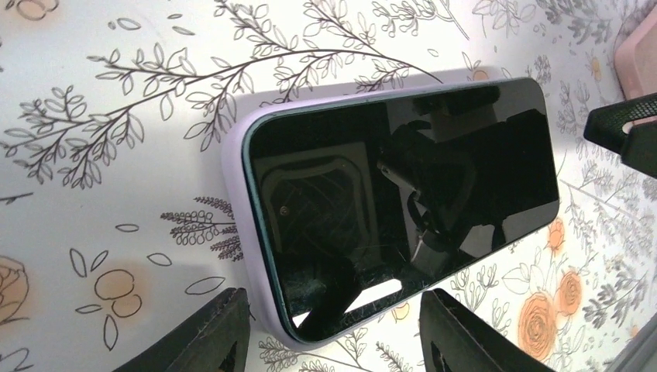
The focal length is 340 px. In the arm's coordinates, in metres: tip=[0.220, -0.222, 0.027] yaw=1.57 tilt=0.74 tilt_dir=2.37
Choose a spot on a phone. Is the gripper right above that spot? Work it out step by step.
Phone: at (389, 184)
Spot straight below the gripper: (322, 300)
Gap right in the image: about 0.026 m
Gap up in the image: about 0.036 m
Image right, in the arm's axes = (cos(yaw), sin(yaw)) = (cos(1.57), sin(1.57)) = (0.001, 1.000)
Image up, in the arm's axes = (-sin(yaw), cos(yaw)) = (-1.000, 0.001)
Move = gap right * image right + gap up * image up = 0.026 * (0.001, 1.000) + 0.036 * (-1.000, 0.001) = (-0.036, 0.026) m
Target = tip + move = (0.220, -0.222) + (-0.036, 0.026) = (0.184, -0.196) m
Length of the move = sqrt((-0.036)^2 + 0.026^2) = 0.044 m
Lined up (within 0.02 m)? 0.044 >= 0.02, so no
